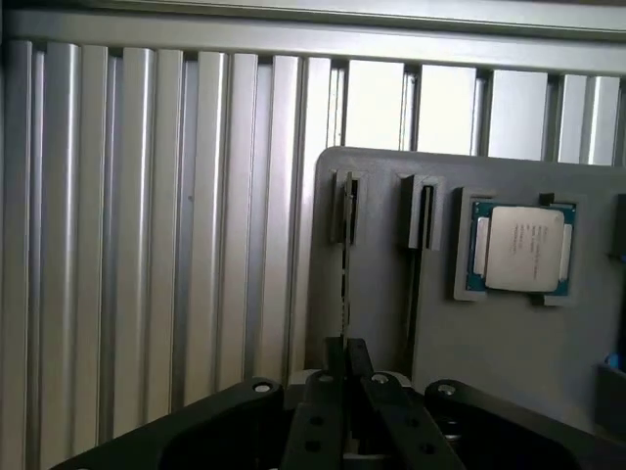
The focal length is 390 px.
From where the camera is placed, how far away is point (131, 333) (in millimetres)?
210

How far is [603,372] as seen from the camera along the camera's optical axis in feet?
0.670

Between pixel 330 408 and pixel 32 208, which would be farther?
pixel 32 208

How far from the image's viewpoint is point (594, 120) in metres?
0.211

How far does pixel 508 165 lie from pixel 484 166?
0.042 ft

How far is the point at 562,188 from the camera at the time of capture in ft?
0.665

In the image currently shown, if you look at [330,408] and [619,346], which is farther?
[619,346]

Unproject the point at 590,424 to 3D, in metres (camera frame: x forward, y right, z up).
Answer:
(0.208, 0.152, -0.101)

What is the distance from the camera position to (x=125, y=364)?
0.210 meters

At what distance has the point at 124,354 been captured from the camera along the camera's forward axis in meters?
0.210

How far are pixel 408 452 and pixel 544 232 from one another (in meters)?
0.159

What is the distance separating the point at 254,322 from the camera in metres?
0.213

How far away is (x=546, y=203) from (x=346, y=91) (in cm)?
12.0

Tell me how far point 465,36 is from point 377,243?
12.5 cm

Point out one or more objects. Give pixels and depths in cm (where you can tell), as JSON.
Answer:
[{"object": "ram", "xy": [344, 273]}, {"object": "processor lid", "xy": [517, 248], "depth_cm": 19.0}]

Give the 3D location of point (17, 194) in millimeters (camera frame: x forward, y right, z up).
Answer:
(206, -160, 24)

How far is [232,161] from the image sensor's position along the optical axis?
209 mm
